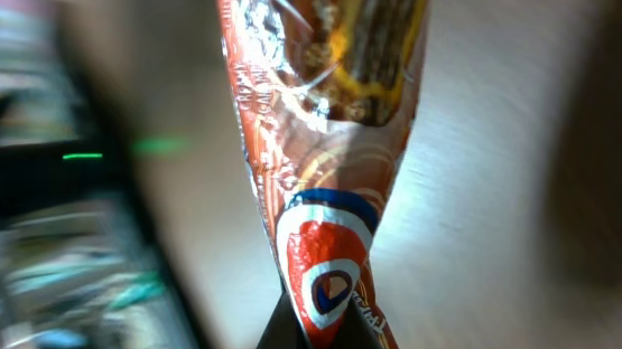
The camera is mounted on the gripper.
[request] Give me the range from the camera to the spot at pixel (54, 137). In cm, please. Use a full sentence.
[reply] The range from the camera to the spot at pixel (54, 137) is 35.1 centimetres.
[request] Give me the range from the camera to the spot at pixel (600, 129). In cm, please. Use a full sentence.
[reply] The range from the camera to the spot at pixel (600, 129) is 11.7 centimetres.
[request] Give me the range from the camera to the spot at pixel (391, 217). In cm, please. Use a full sentence.
[reply] The range from the camera to the spot at pixel (391, 217) is 17.6 centimetres.
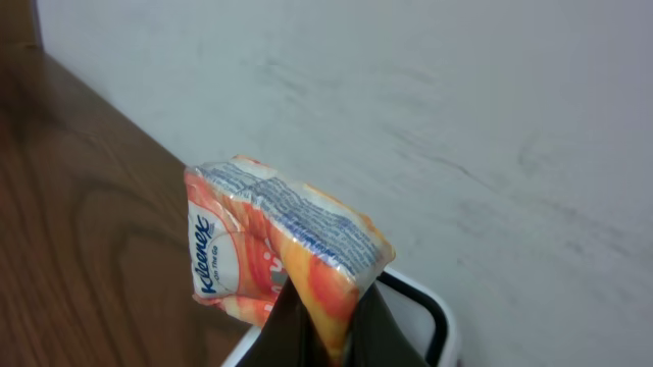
[request] Give me the range from the camera to the spot at pixel (457, 101). In cm, please. Use a full sentence.
[reply] The range from the camera to the spot at pixel (457, 101) is 18.5 centimetres.
[request] Give me the range from the camera to the spot at pixel (616, 218). In cm, please. Use a full sentence.
[reply] The range from the camera to the spot at pixel (616, 218) is 15.3 centimetres.
[request] Give me the range from the camera to the spot at pixel (217, 83). In cm, please. Use a full sentence.
[reply] The range from the camera to the spot at pixel (217, 83) is 31.9 centimetres.
